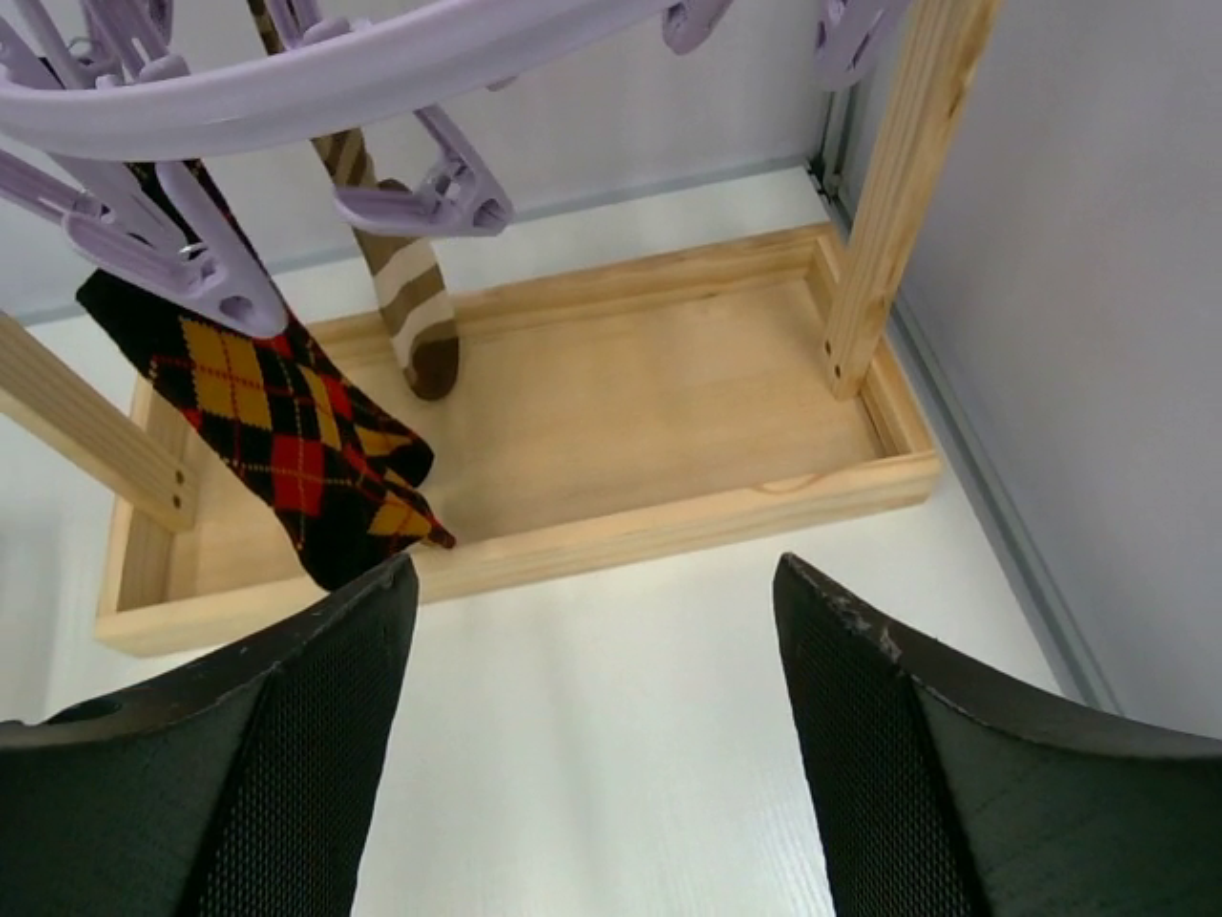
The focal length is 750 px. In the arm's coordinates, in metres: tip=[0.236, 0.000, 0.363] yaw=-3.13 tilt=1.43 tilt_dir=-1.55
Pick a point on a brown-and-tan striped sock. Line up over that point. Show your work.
Brown-and-tan striped sock: at (413, 300)
Spot straight below the gripper: (655, 805)
Error right in the image ≈ -0.162 m
Error up in the image ≈ 0.328 m
Image right, in the arm's axes = (cos(yaw), sin(yaw)) = (cos(-3.13), sin(-3.13)) = (-1.000, -0.012)
Image up, in the arm's axes = (-sin(yaw), cos(yaw)) = (0.012, -1.000)
Move = error right · image right + error up · image up = -0.162 · (-1.000, -0.012) + 0.328 · (0.012, -1.000) = (0.166, -0.326) m
New position = tip + move = (0.236, 0.000) + (0.166, -0.326) = (0.402, -0.326) m
Length of the move = √(0.166² + (-0.326)²) = 0.366 m
Lined up to begin with (within 0.02 m)? 0.366 ≥ 0.02, so no
